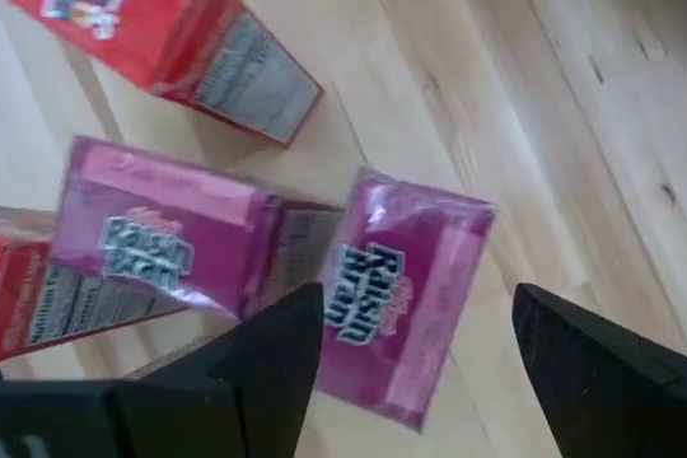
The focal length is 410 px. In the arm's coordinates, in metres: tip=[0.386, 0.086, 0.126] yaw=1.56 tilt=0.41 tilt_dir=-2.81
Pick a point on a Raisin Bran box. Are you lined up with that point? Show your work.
Raisin Bran box: at (412, 229)
Going straight down, the gripper lands at: (421, 297)
Error right in the image: about -0.002 m
Error up in the image: about 0.019 m
Image right, in the arm's axes = (cos(yaw), sin(yaw)) = (cos(1.56), sin(1.56)) = (0.011, 1.000)
Image up, in the arm's axes = (-sin(yaw), cos(yaw)) = (-1.000, 0.011)
Move = error right * image right + error up * image up = -0.002 * (0.011, 1.000) + 0.019 * (-1.000, 0.011) = (-0.019, -0.002) m
Target = tip + move = (0.386, 0.086) + (-0.019, -0.002) = (0.367, 0.084) m
Distance to move = sqrt((-0.019)^2 + (-0.002)^2) = 0.019 m
Lined up (within 0.02 m)? 0.019 < 0.02, so yes
